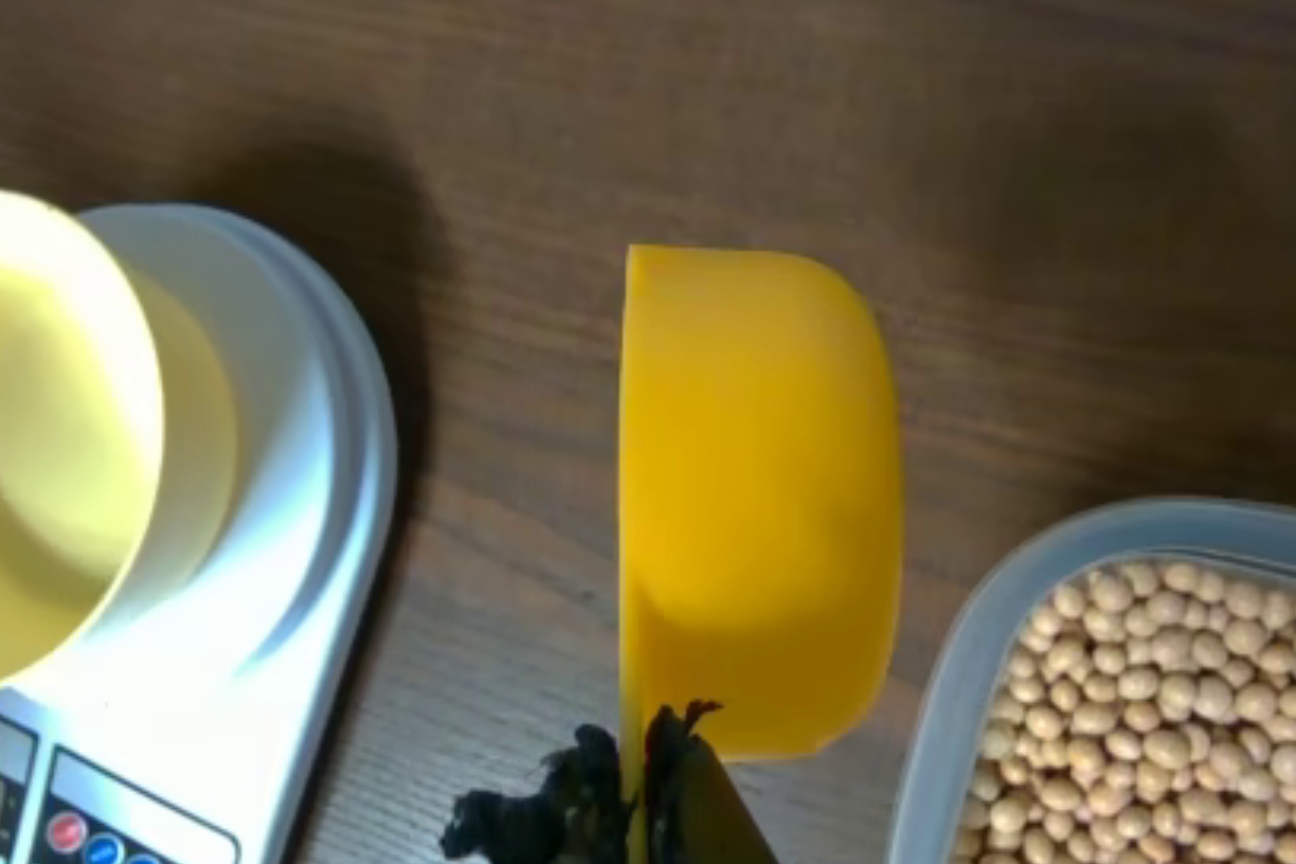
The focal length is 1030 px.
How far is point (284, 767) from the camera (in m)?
0.279
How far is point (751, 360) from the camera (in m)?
0.111
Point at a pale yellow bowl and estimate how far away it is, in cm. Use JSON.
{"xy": [1, 433], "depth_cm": 28.8}
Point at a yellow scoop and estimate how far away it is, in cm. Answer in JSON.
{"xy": [757, 392], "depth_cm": 10.9}
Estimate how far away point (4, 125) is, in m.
0.349
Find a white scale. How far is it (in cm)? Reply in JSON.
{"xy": [81, 795], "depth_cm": 29.6}
